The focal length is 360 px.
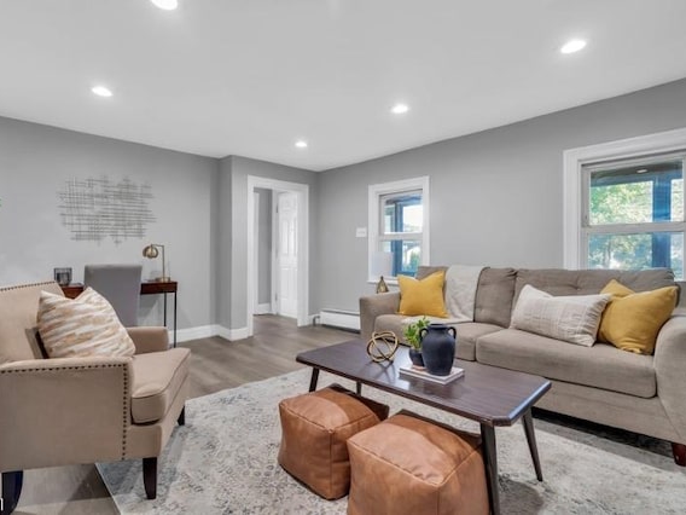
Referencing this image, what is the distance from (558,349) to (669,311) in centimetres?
63

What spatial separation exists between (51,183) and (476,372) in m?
4.14

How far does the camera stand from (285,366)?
11.0 feet

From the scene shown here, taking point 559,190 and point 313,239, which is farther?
point 313,239

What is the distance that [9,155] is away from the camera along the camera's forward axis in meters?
3.19

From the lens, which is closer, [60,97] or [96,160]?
[60,97]

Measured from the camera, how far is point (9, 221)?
3186 mm

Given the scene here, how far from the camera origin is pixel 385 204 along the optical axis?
4.85 meters

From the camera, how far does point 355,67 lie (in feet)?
8.01

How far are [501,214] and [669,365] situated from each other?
6.61 ft

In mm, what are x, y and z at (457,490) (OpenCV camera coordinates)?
(381, 781, 1219)

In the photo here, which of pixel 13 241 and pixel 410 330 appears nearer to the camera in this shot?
pixel 410 330

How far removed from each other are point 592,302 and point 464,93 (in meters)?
1.79

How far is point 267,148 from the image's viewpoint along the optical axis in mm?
4218

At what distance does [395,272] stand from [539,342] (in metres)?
2.44

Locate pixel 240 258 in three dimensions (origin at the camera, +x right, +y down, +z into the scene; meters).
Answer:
(-1.32, 0.01, 4.52)

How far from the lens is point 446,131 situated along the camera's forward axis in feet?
12.4

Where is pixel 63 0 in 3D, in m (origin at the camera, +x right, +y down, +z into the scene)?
(-1.40, -1.29, 1.72)

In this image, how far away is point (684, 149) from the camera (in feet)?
9.10

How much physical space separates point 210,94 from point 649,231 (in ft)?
11.9

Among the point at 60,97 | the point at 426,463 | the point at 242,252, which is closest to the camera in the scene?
the point at 426,463

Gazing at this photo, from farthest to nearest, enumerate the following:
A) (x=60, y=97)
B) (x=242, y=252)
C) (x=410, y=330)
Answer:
(x=242, y=252)
(x=60, y=97)
(x=410, y=330)

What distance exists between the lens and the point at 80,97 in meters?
2.77
